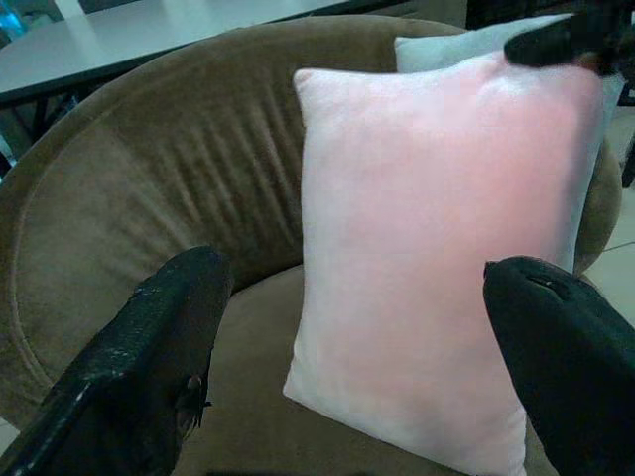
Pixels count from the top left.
### What distance separates the pink pillow at (437, 249) from the camera? Use centimeters. Number only.
30.9

### How far do you reckon the pink pillow at (437, 249) is from point (590, 102)? Use centimeters. Number only.
15.0

### At what distance from the camera does point (156, 199) appear? Use centimeters. Number only.
61.2

### What's the distance to point (457, 428) from the camera position? Use centimeters. Number only.
34.2

### Where along the depth axis is point (348, 54), counting from the camera? Use centimeters. Number only.
64.2

